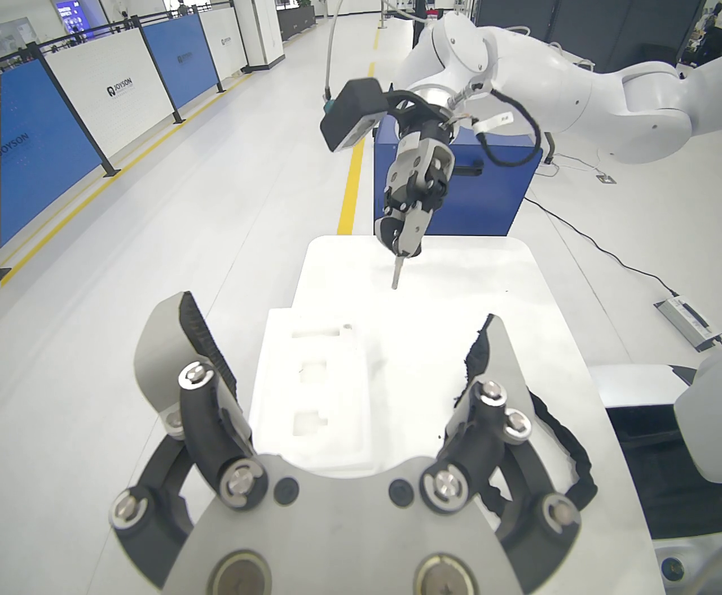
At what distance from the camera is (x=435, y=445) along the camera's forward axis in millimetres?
425

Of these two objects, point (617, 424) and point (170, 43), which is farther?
point (170, 43)

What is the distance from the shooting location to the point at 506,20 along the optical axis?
2.699 meters

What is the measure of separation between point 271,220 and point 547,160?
234.3 centimetres

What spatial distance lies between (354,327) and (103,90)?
376.5cm

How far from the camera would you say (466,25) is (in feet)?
0.917

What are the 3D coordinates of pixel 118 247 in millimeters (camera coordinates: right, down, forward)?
(-1624, -394, 1853)

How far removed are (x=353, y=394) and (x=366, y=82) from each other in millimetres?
415

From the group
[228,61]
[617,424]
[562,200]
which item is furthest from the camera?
[228,61]

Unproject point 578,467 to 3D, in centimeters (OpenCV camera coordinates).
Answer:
(34.8, 24.7, 37.6)

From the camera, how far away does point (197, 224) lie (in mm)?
1950

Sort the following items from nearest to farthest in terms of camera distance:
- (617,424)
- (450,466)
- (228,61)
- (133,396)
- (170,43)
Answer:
(450,466), (617,424), (133,396), (170,43), (228,61)

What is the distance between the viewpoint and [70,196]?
7.839ft

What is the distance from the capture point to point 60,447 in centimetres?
103.4

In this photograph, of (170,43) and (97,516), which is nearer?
(97,516)

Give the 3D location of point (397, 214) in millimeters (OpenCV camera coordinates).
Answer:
(57, -95, 291)

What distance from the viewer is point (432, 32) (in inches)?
10.95

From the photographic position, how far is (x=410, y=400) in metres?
0.474

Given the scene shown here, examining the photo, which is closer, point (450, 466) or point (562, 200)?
point (450, 466)

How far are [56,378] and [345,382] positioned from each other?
1.647 metres

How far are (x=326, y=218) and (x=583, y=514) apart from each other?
183.0 centimetres

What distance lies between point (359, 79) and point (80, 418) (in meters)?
1.637

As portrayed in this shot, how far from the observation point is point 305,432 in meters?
0.426
